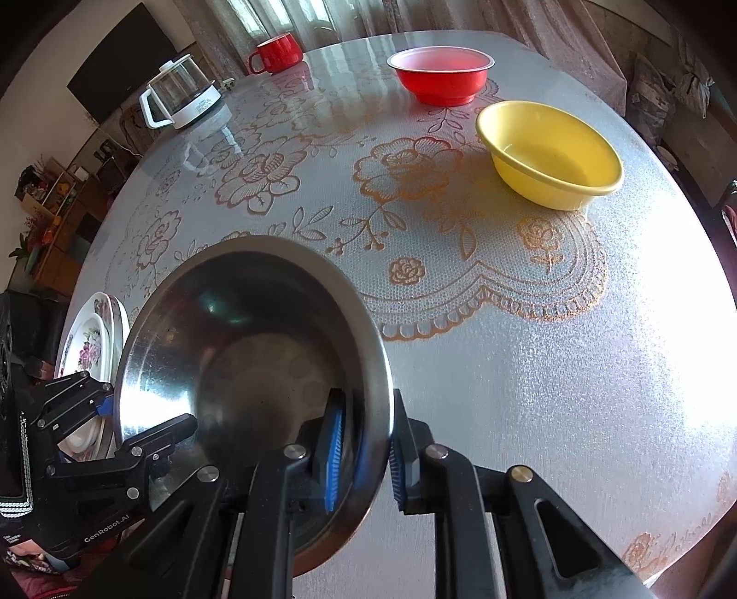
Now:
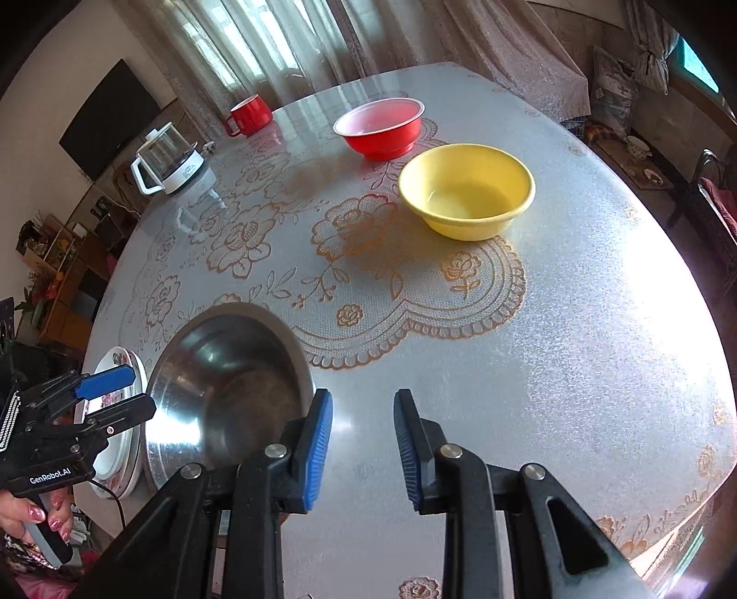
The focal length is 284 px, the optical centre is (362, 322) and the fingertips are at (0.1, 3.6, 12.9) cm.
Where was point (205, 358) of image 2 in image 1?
[206, 308]
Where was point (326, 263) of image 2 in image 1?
[374, 204]
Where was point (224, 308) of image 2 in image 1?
[236, 244]
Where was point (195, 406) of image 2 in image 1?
[187, 371]
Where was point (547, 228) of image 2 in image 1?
[622, 214]
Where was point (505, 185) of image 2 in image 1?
[585, 158]
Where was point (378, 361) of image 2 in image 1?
[444, 335]
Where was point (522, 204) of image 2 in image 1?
[614, 181]
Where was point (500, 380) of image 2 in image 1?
[582, 376]
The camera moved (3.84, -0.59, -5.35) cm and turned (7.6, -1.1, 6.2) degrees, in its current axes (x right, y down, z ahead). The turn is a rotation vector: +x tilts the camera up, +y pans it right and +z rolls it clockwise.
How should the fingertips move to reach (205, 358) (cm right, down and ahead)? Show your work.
In image 1: (206, 308)
Lens distortion: too large to triangulate
Depth by eye ≈ 21.6 cm
Right of the camera ≈ -13.5 cm
Down from the camera ≈ 3.1 cm
From the fingertips = (right, down, depth) - fingertips = (-13.5, 3.1, 21.6) - (0.1, 3.6, 12.9) = (-13.6, -0.5, 8.7) cm
Between the fingers? no
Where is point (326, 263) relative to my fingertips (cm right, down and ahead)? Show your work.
In image 1: (374, 204)
Lens distortion: small
Without the rotation = (374, 204) rotated by (-7.6, 1.1, -6.2) degrees = (369, 245)
Parallax in x = 369 - 326 = 43 px
Pixels from centre = 369 - 362 = 7 px
Depth = (focal length * move right - pixels from centre * move ahead) / parallax = (284 * 3.84 - 7 * (-5.35)) / 43 = (1090.56 - (-37.45)) / 43 = 1128.01 / 43 = 26.2 cm
Right of the camera ≈ -3.4 cm
Down from the camera ≈ -5.6 cm
From the fingertips = (right, down, depth) - fingertips = (-3.4, -5.6, 26.2) - (0.1, 3.6, 12.9) = (-3.5, -9.2, 13.3) cm
Between the fingers? no
